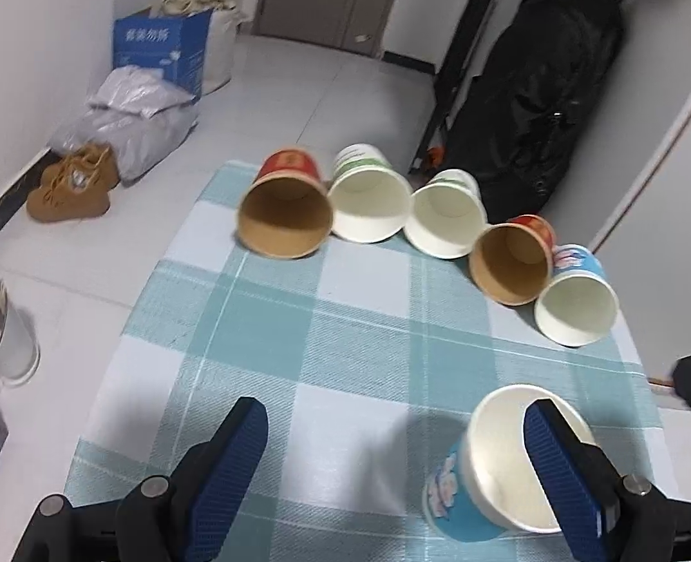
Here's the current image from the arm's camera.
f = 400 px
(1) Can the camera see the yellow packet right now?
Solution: no
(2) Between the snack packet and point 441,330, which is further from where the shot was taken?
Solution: I don't see any snack packet in this image.
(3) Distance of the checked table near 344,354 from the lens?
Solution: 26.2 cm
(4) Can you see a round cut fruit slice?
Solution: no
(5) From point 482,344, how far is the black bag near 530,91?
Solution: 41.5 cm
